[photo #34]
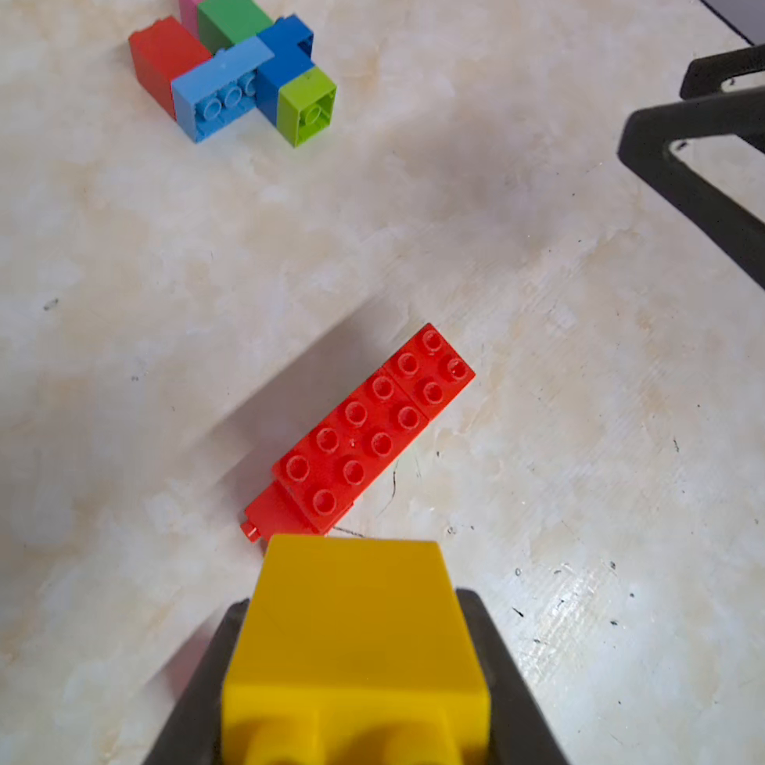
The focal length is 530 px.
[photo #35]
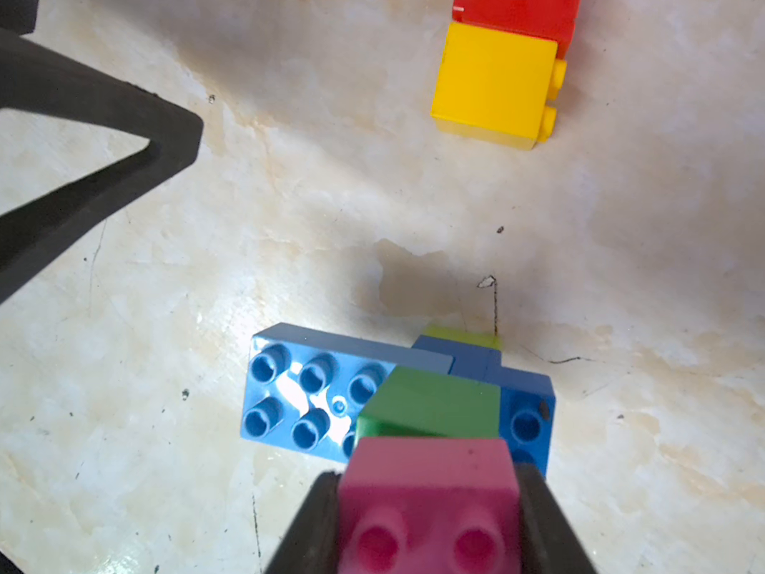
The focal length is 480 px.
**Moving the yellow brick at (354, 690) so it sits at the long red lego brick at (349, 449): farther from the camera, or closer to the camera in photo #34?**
Farther.

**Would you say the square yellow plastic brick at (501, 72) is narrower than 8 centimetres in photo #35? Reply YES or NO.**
YES.

